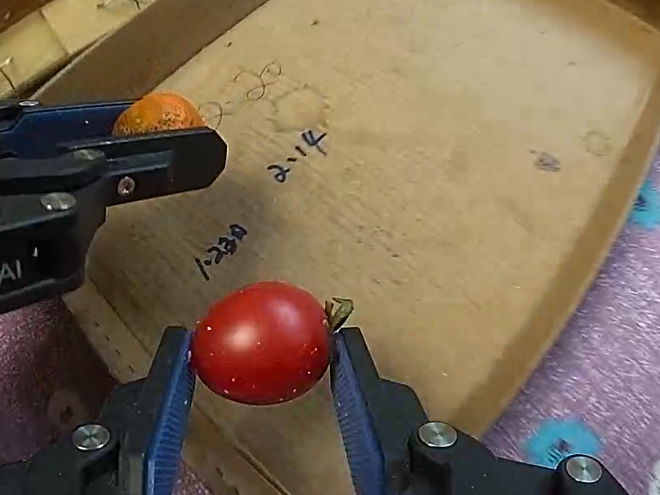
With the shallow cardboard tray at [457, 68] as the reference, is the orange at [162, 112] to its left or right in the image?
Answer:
left
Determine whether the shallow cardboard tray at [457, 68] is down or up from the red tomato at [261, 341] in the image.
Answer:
up
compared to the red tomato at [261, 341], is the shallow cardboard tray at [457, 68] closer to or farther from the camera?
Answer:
farther
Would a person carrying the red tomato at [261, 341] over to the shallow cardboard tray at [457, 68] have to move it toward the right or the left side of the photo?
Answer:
right
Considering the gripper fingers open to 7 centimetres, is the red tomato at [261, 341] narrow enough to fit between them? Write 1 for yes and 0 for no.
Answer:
1
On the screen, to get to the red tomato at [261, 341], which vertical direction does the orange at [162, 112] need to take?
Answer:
down
